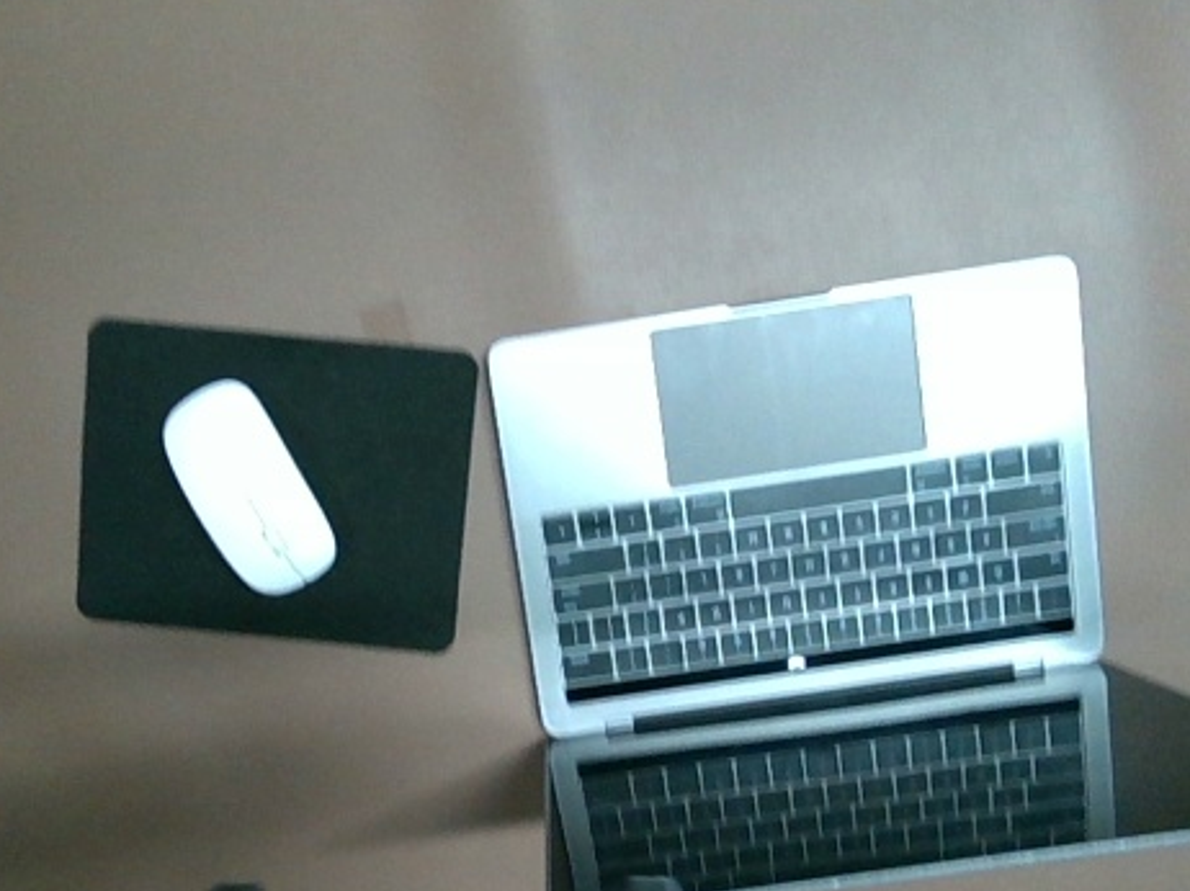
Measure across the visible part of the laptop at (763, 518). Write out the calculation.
Physical size ≈ 30.1 cm
Opposite edges: (515, 556), (1090, 469)
Size in the image = √((1090 - 515)² + (556 - 469)²) = 582 px
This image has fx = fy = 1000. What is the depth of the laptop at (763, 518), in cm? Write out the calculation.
Distance = focal length × physical size / size in the image = 1000 × 30.1 / 582 = 51.7 cm
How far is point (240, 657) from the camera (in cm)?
54.1
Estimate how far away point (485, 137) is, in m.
0.505
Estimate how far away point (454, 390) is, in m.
0.520
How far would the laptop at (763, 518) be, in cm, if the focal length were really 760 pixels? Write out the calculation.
Distance = focal length × physical size / size in the image = 760 × 30.1 / 582 = 39.3 cm
